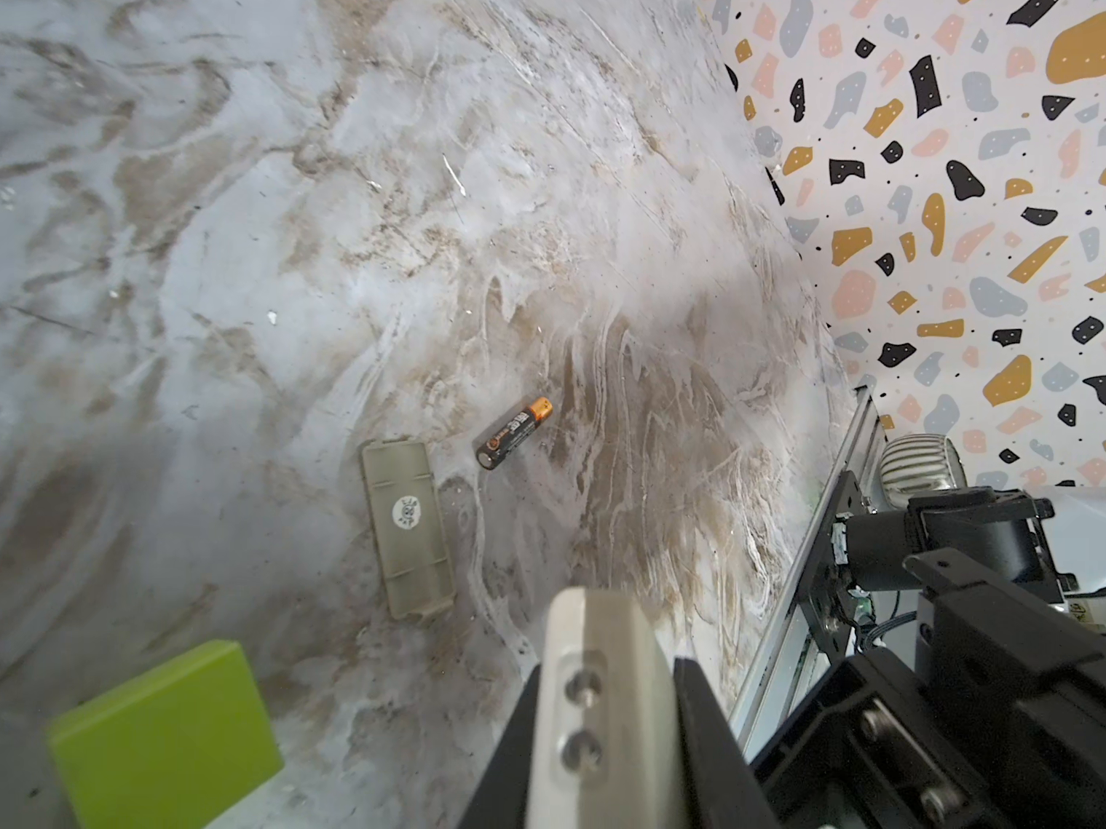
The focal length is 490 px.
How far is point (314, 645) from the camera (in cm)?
14.7
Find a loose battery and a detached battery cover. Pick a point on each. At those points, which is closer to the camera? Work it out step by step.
Loose battery: at (515, 433), depth ≈ 20.9 cm
Detached battery cover: at (409, 528), depth ≈ 17.3 cm
Compare the depths: 17.3 < 20.9
Closer to the camera: detached battery cover
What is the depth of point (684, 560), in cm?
28.7
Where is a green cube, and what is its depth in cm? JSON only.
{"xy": [163, 735], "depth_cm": 10.0}
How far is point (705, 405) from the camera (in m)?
0.349
